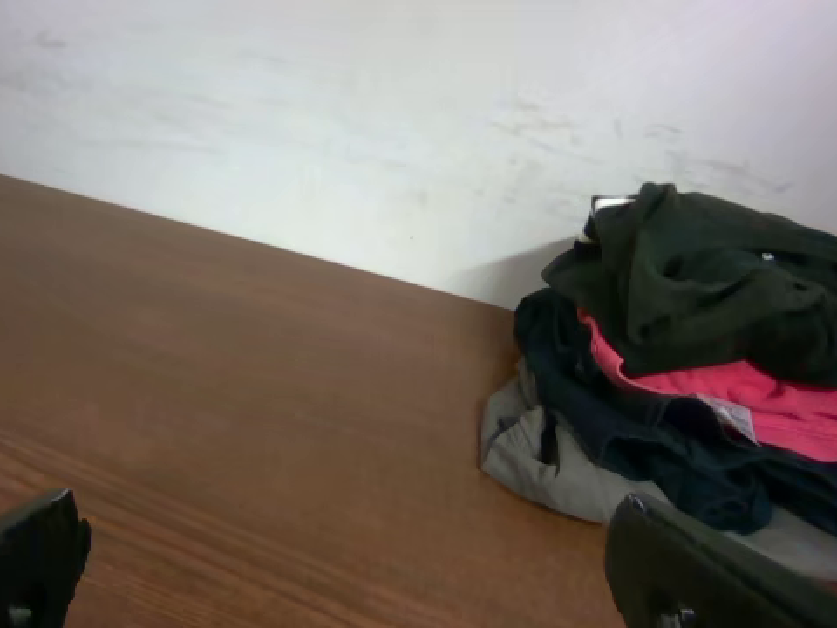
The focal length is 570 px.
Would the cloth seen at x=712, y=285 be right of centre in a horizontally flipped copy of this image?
no
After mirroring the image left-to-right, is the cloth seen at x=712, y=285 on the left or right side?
left
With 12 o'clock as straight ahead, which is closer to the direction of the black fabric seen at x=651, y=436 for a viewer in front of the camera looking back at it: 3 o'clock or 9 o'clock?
9 o'clock
